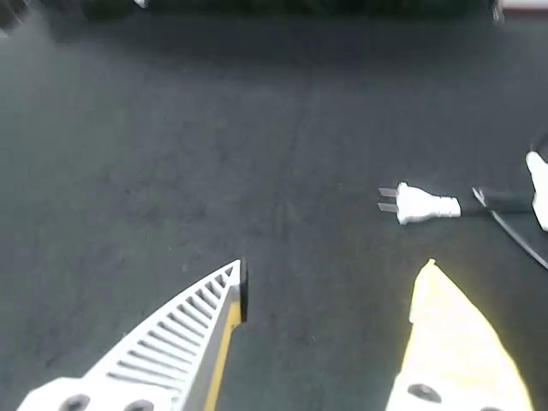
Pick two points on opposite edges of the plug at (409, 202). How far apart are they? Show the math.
True size ~ 4.4 cm
Endpoints: (379, 207), (450, 197)
Size in pixels = sqrt((450 - 379)**2 + (207 - 197)**2) = 72 px
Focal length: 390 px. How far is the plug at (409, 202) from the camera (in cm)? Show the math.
Distance from the camera = focal length * true size / size in pixels = 390 * 4.4 / 72 = 23.8 cm
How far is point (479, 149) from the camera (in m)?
0.27
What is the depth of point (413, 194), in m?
0.25
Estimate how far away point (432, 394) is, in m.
0.07
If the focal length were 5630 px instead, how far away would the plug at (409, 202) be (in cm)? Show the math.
Distance from the camera = focal length * true size / size in pixels = 5630 * 4.4 / 72 = 344.1 cm
